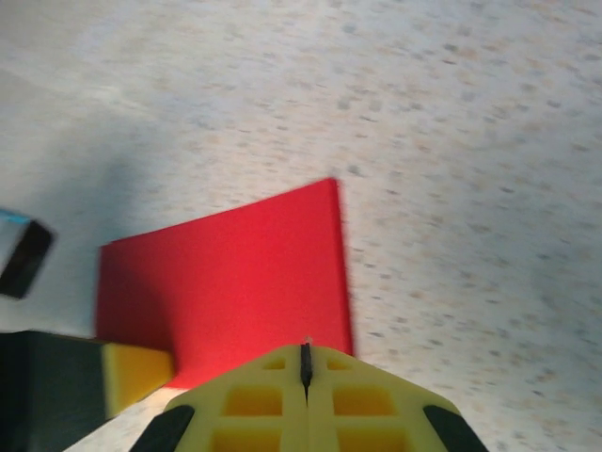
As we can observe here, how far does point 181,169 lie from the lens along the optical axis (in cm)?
23.0

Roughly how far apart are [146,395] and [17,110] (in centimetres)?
42.6

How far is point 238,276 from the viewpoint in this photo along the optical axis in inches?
7.50

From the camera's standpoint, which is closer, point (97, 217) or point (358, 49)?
point (358, 49)

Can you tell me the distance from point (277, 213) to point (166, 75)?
148 millimetres

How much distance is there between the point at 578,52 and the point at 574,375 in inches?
3.92

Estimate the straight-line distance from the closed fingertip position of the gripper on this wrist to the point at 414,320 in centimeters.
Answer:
5.8

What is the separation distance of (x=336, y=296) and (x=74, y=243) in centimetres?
25.4

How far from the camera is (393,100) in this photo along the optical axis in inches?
5.96

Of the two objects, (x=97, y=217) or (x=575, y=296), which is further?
(x=97, y=217)

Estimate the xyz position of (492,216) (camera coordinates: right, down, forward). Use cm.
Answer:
(6.5, -0.5, 12.4)

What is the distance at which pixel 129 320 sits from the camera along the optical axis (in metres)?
0.243

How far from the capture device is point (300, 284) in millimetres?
167

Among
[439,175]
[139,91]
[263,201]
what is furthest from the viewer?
[139,91]

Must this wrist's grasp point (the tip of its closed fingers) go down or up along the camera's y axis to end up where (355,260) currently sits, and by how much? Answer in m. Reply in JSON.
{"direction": "up", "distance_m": 0.022}

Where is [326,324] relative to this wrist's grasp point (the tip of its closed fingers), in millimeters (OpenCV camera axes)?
(9, 5, 63)

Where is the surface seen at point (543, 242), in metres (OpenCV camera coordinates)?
(0.076, 0.004, 0.115)

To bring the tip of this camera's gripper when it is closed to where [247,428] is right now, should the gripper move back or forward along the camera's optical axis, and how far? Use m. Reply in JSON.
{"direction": "back", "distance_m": 0.035}

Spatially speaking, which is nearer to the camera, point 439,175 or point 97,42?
point 439,175

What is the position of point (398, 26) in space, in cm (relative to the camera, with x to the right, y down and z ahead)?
(4.0, -8.6, 15.4)

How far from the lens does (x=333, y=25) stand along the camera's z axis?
0.174 meters

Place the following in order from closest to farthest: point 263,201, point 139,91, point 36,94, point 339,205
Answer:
1. point 339,205
2. point 263,201
3. point 139,91
4. point 36,94

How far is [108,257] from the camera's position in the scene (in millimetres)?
269

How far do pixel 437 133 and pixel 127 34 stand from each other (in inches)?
10.90

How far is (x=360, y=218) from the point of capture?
153 millimetres

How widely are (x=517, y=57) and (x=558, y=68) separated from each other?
0.013 meters

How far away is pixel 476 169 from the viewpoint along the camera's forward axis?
5.09 inches
